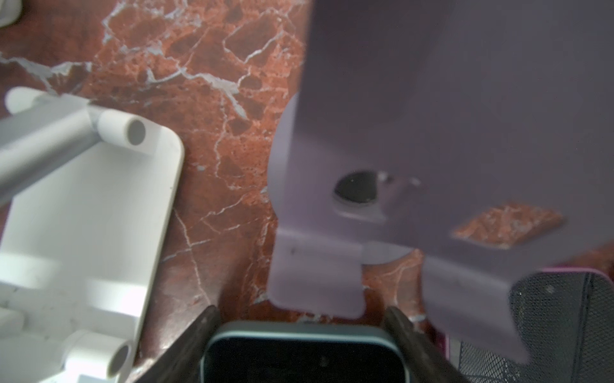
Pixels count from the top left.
Q: How far is pixel [114, 74] from me, looking through this camera? Roughly is fine. Say it as you would aloud.
A: One hundred three millimetres.
Q: Compute the norm of the vector from pixel [138, 55] to pixel [114, 74]. Roughly is fine. Say it as you would aloud.
A: Fourteen millimetres.
Q: Work out how far pixel [250, 275] is from pixel [83, 245]. Roughly is fine. Say it as you would aloud.
A: Seventy-one millimetres.
Q: What's the depth to pixel [138, 55]? Roughly is fine. Say it as you would aloud.
A: One hundred four millimetres.
Q: how far away is pixel [232, 34] from the camera in this shot
Roughly is fine. Say it as you would aloud.
A: One hundred four millimetres.
Q: Let me know the depth of pixel [153, 327]. Roughly is fine. Say it as you would aloud.
A: Ninety-eight millimetres.
Q: From where this photo was taken, how far away is pixel [172, 45]? Roughly is fine. Say it as you would aloud.
A: One hundred four millimetres.
